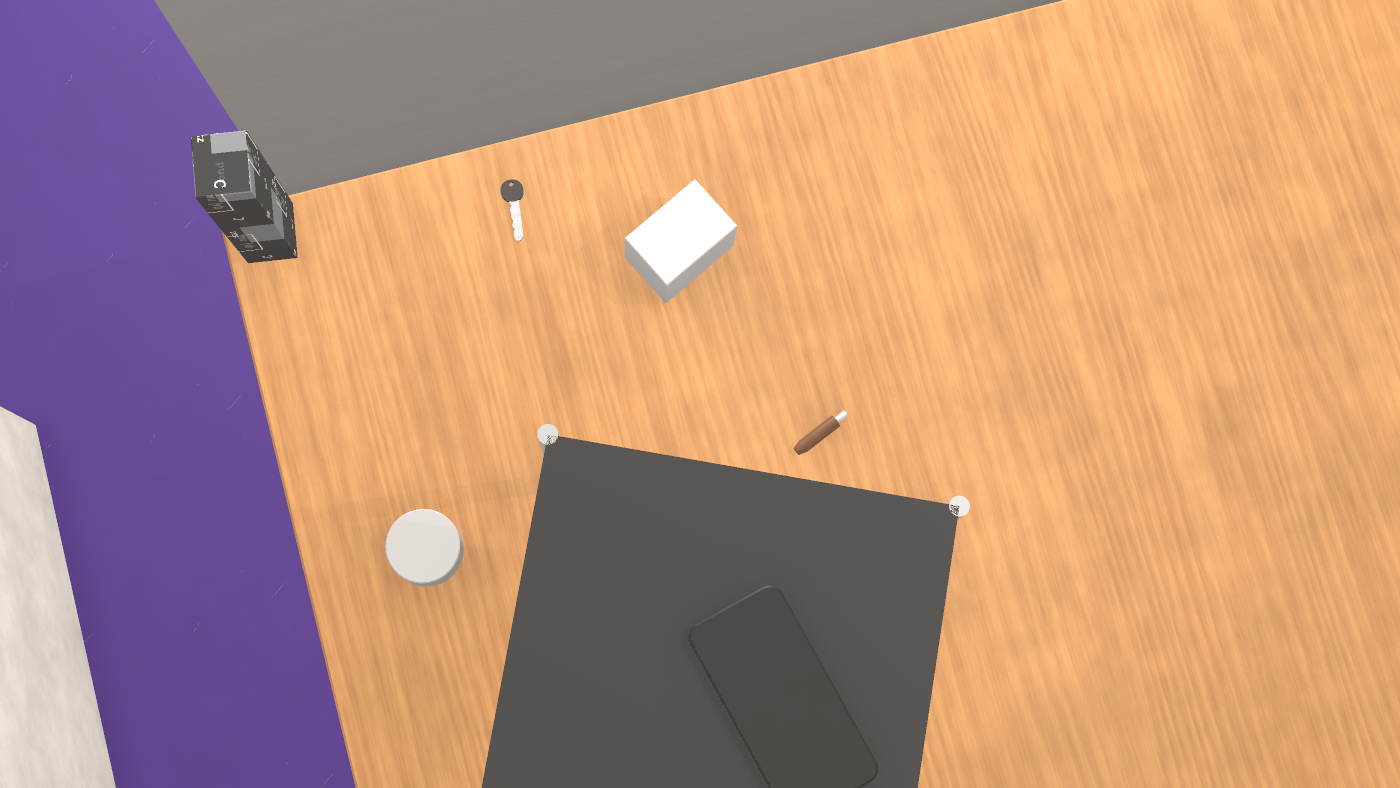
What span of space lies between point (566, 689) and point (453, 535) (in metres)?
0.264

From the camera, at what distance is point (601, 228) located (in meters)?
1.601

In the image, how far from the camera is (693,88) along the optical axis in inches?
88.16

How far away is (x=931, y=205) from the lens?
1.614 m

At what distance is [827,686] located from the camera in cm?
129.1

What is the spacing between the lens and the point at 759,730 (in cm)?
128.5

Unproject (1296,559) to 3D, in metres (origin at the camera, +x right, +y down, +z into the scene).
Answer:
(0.479, 0.133, 1.573)

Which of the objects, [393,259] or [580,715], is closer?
[580,715]

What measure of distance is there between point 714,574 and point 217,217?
1.526ft

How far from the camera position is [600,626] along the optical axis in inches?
51.24

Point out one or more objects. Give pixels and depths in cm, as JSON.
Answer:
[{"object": "phone", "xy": [781, 695], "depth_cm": 128.9}]

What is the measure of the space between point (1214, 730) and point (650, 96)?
101.9cm

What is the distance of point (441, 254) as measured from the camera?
1593mm

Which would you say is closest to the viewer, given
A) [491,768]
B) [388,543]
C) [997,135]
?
[491,768]

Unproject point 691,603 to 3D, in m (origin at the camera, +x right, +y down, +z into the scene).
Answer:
(-0.006, 0.140, 1.306)

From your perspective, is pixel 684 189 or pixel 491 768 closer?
pixel 491 768

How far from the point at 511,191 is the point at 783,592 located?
0.467 m

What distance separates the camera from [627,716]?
1.292 meters
